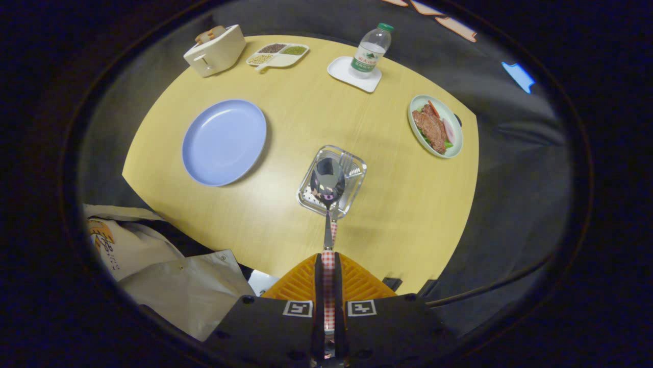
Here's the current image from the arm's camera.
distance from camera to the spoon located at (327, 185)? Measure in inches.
6.7 in
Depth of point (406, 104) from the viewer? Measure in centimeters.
35.3 cm
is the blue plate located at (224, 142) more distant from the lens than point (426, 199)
no
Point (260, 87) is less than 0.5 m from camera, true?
yes
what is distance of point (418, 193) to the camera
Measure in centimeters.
35.6 cm
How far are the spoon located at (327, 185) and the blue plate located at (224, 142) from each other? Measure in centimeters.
28.0 cm
